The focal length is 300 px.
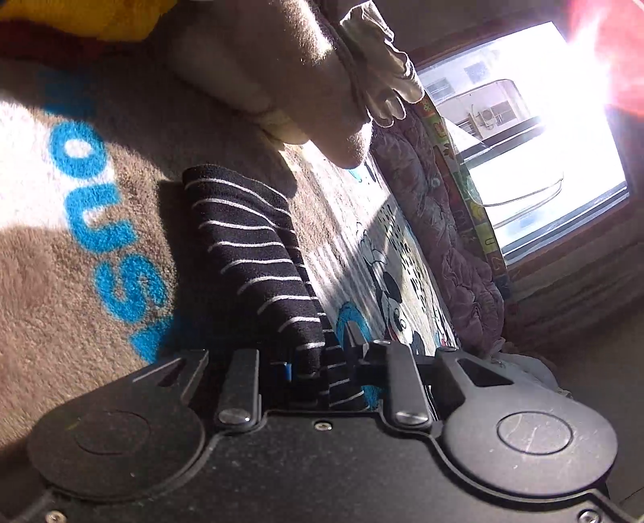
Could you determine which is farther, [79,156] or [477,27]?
[477,27]

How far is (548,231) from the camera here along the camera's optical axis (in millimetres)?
1526

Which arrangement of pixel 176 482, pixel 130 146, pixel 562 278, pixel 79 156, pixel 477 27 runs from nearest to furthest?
pixel 176 482 → pixel 79 156 → pixel 130 146 → pixel 477 27 → pixel 562 278

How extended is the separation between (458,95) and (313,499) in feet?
6.315

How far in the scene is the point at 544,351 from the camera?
62.32 inches

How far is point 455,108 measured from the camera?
4.891 feet

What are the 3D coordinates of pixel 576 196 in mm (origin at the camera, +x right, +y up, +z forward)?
(1634, 405, 1395)

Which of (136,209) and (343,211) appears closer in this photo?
(136,209)

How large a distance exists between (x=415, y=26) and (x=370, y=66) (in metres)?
1.743

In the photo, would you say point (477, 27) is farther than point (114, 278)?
Yes

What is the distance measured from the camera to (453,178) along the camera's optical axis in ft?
5.074

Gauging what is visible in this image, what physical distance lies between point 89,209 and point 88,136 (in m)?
0.038

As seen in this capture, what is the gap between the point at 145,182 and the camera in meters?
0.121

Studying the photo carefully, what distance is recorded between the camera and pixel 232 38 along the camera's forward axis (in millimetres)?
135

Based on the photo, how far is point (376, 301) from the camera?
38.4cm

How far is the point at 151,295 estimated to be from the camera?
0.105 metres

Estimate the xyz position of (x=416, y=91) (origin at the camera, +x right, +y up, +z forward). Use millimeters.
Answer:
(94, 169, 259)

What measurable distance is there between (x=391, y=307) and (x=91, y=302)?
15.67 inches

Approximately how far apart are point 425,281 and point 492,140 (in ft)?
3.780

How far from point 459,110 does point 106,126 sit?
6.057 ft

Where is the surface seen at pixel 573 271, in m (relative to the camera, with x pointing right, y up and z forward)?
(1.604, -0.079, 1.430)

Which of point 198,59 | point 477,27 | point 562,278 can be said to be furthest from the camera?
point 562,278

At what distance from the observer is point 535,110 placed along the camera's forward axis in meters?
1.353
